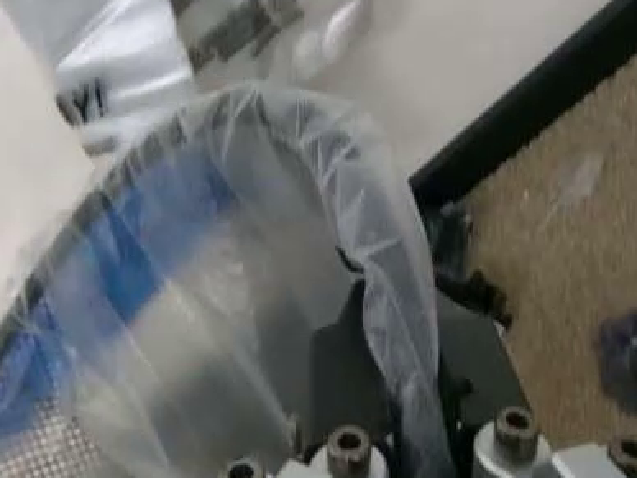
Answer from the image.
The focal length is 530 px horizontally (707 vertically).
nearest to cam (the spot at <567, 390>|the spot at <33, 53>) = the spot at <33, 53>
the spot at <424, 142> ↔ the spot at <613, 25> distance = 167 mm
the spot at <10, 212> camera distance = 461 mm
